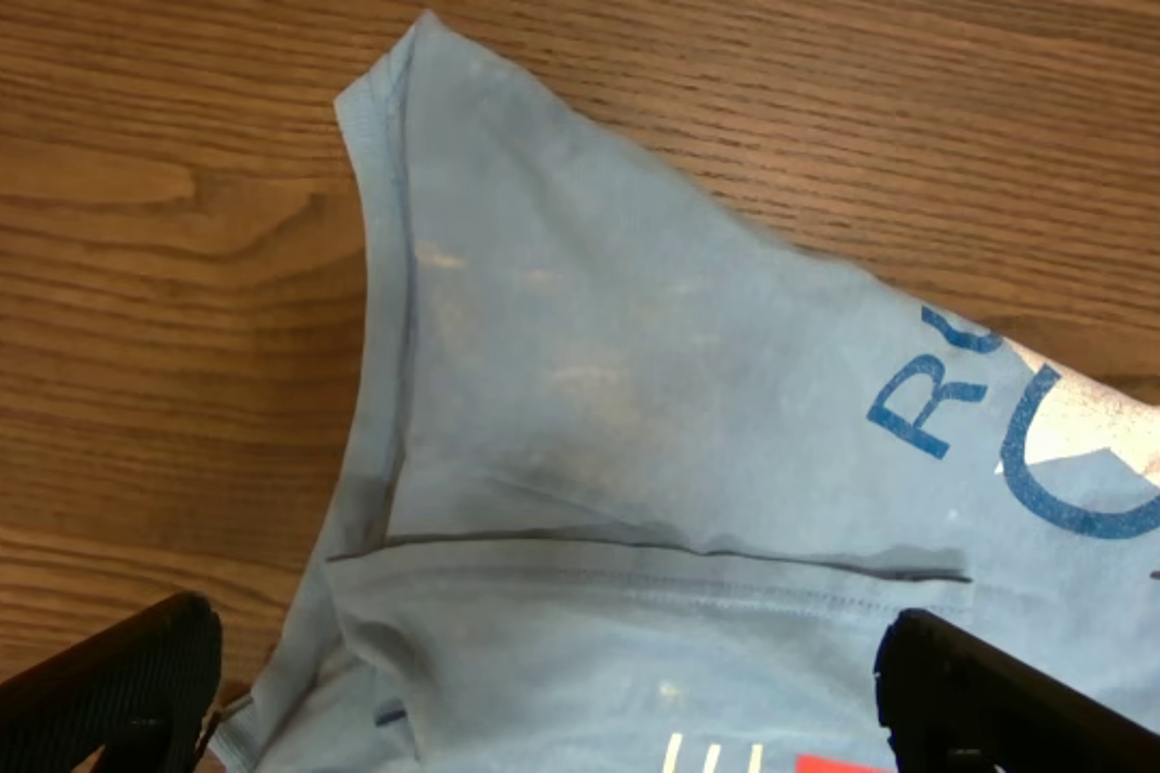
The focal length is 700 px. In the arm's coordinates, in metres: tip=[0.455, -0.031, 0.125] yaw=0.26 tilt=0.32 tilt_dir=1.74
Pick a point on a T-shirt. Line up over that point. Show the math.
T-shirt: at (707, 454)
Where the gripper would land: (540, 441)
Gap right in the image ≈ 0.051 m
Gap up in the image ≈ -0.002 m
Image right, in the arm's axes = (cos(yaw), sin(yaw)) = (cos(0.26), sin(0.26)) = (0.966, 0.257)
Image up, in the arm's axes = (-sin(yaw), cos(yaw)) = (-0.257, 0.966)
Move = gap right × image right + gap up × image up = 0.051 × (0.966, 0.257) + (-0.002) × (-0.257, 0.966) = (0.050, 0.011) m
Target = tip + move = (0.455, -0.031) + (0.050, 0.011) = (0.505, -0.020) m
Length of the move = √(0.050² + 0.011²) = 0.051 m
Lined up before the move (within 0.02 m)? 0.051 ≥ 0.02, so no
